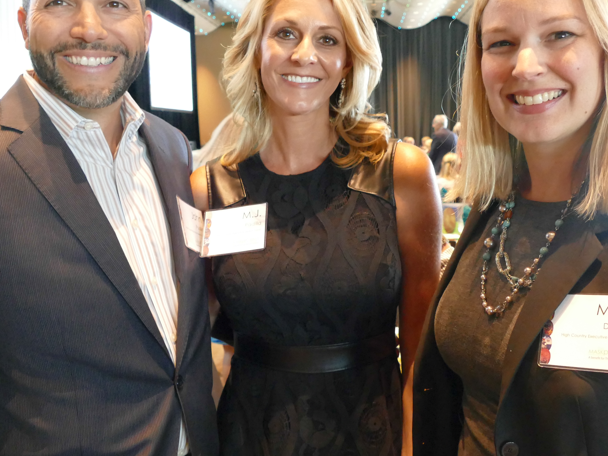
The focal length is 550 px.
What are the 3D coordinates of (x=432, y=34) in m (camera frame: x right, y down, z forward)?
(4.22, -6.38, 17.74)

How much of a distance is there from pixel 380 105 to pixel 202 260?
17.8 m

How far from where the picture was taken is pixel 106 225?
1124 mm

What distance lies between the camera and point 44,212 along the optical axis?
3.50 ft

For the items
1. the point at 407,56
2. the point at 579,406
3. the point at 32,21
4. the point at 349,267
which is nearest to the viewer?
the point at 579,406

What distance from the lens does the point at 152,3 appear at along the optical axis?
31.8 ft

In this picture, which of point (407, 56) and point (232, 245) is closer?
point (232, 245)

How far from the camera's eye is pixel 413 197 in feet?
5.19

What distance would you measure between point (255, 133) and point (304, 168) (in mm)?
220

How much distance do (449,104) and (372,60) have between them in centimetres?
1818

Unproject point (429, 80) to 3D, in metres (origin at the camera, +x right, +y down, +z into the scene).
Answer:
(4.17, -4.94, 18.08)

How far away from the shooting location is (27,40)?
1.21m

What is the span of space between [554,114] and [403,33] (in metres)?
18.2

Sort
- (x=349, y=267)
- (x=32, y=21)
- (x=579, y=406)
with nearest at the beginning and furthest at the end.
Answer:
1. (x=579, y=406)
2. (x=32, y=21)
3. (x=349, y=267)

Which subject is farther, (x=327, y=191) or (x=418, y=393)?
(x=327, y=191)

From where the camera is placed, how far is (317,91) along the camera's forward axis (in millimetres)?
1564

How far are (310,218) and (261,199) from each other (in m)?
0.17

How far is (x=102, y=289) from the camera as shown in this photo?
110 centimetres

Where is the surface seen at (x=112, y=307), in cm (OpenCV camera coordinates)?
(-38, 15, 110)

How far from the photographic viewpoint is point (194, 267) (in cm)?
135

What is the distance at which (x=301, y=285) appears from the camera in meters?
1.49

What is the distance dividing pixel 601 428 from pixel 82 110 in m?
1.20

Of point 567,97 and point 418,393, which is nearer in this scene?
point 567,97
